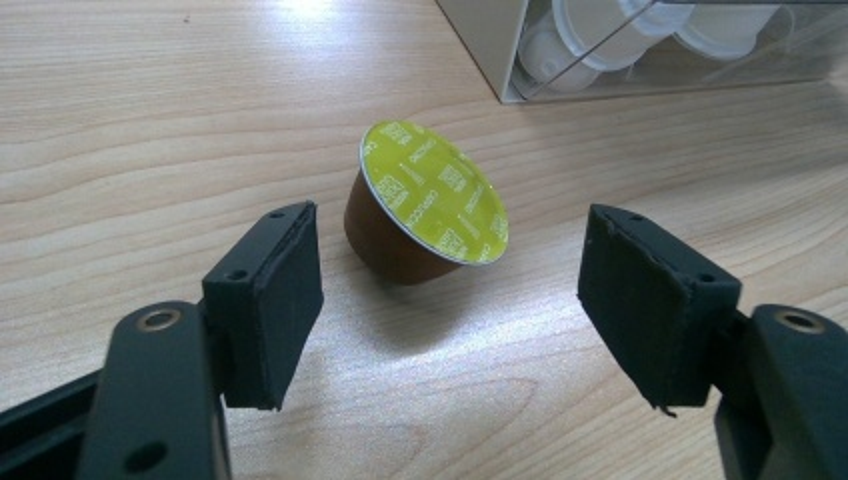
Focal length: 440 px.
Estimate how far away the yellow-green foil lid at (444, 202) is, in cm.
12.9
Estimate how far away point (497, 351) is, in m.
0.14
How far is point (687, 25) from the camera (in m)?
0.17
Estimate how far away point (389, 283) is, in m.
0.15
